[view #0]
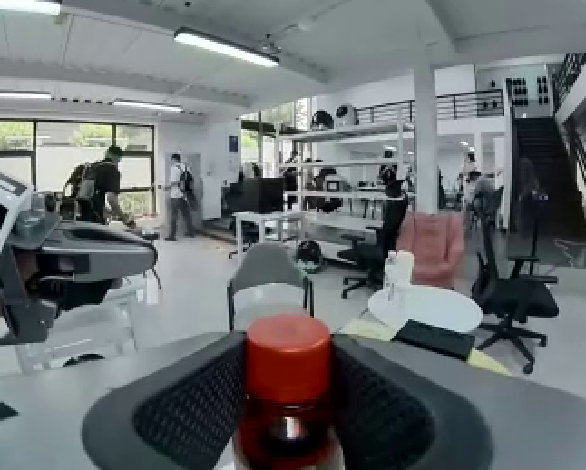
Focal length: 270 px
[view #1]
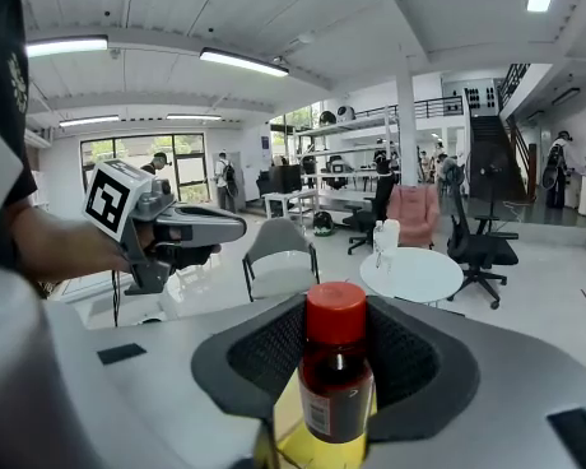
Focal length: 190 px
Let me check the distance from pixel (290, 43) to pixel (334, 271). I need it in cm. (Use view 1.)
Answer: 301 centimeters
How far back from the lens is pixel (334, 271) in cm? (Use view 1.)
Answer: 220 centimeters
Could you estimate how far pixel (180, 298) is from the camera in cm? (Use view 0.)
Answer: 299 centimeters
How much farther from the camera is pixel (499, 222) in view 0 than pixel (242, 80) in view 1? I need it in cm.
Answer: 159 centimeters
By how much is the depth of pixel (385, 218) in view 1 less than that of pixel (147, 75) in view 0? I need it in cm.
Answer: 147 centimeters
